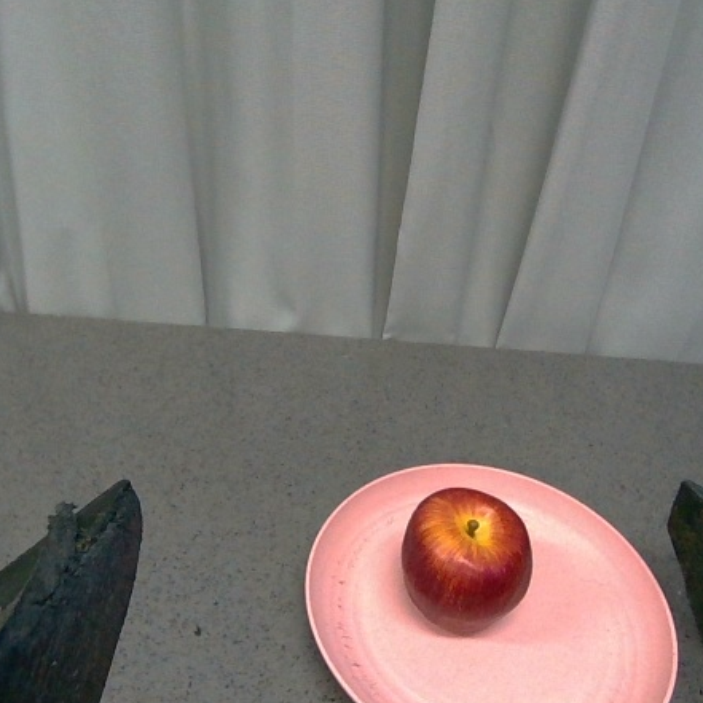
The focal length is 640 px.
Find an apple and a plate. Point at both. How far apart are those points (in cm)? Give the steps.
Apple: at (466, 547), depth: about 36.4 cm
Plate: at (569, 678), depth: about 37.2 cm
Gap in the image plane: about 10.2 cm
Depth gap = 37.2 - 36.4 = 0.8 cm
Total distance = sqrt(gap in the image plane^2 + depth gap^2) = sqrt(10.2^2 + 0.8^2) = 10.2 cm
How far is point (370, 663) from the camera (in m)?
0.373
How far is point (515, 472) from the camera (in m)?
0.539
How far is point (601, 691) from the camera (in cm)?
36.4
